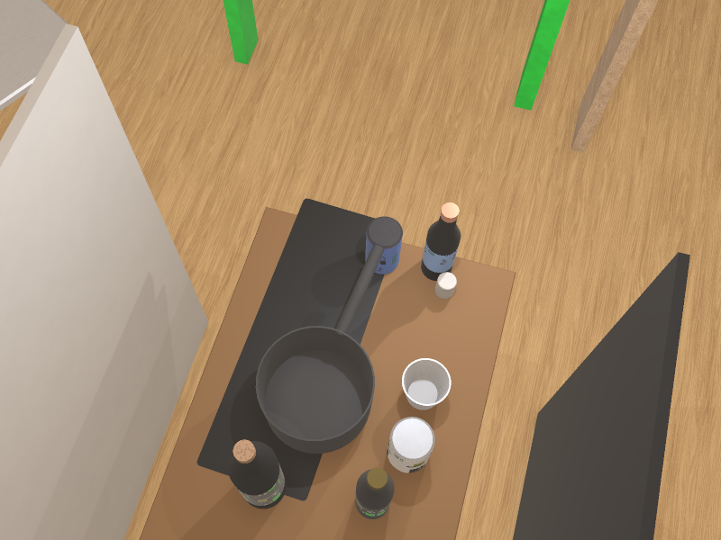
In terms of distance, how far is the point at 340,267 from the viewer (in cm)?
156.6

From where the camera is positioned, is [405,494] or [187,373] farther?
[187,373]

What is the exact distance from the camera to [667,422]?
1.238m

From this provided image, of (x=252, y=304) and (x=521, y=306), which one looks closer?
(x=252, y=304)

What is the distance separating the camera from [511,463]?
229.7 cm

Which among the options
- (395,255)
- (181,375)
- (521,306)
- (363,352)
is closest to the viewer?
(363,352)

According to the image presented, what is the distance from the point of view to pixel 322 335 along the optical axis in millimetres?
1425

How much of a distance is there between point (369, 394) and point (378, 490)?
27.0 centimetres

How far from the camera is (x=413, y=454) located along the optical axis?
131.1 centimetres

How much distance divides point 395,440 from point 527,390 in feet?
3.789

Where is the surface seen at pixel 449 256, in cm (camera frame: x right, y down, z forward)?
(16.1, -2.4, 146.4)

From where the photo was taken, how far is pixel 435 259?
147.4cm

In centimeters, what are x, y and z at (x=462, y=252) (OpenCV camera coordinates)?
(32.5, -5.6, 256.8)

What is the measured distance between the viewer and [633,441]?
132.7cm

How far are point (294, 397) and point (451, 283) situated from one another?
35.9 centimetres

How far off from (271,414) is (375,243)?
1.175 feet

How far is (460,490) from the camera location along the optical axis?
4.580 feet
